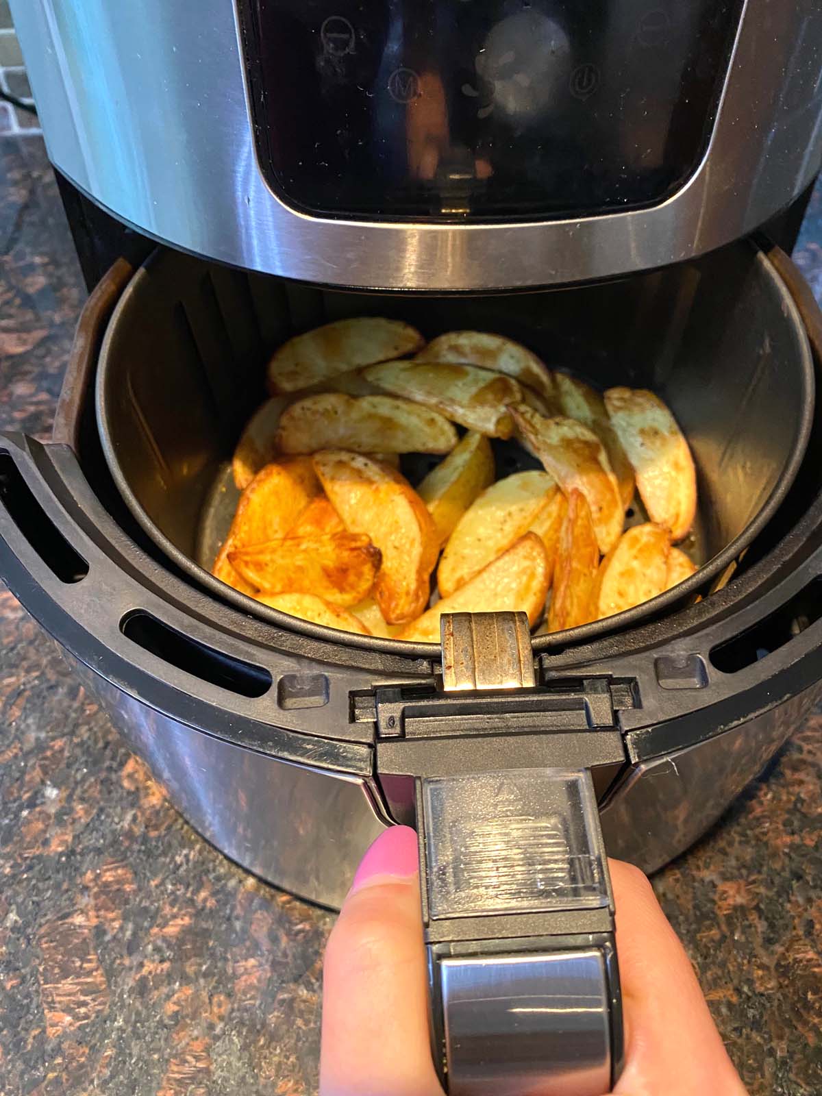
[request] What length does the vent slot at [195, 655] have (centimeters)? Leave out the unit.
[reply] 4.1
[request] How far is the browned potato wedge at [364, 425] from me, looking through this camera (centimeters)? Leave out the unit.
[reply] 43.9
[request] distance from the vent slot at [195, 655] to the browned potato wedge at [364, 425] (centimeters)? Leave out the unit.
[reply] 15.6
